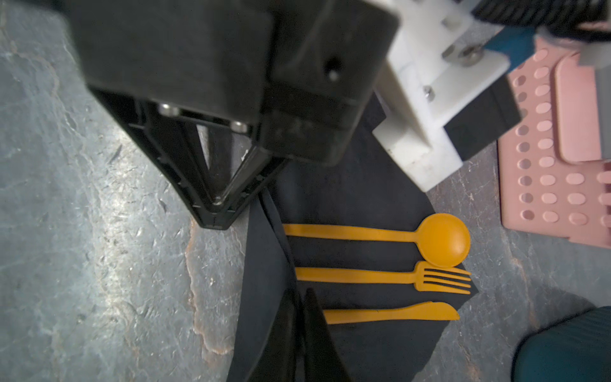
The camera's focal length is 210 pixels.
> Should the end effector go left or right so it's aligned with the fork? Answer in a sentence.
Relative to my fingers, the fork is on my right.
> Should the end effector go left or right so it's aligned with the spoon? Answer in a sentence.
Relative to my fingers, the spoon is on my right.
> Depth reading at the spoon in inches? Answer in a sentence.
Seen from the camera, the spoon lies at a depth of 6.7 inches.
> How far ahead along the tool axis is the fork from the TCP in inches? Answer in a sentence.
The approach-axis offset between the TCP and the fork is 2.5 inches.
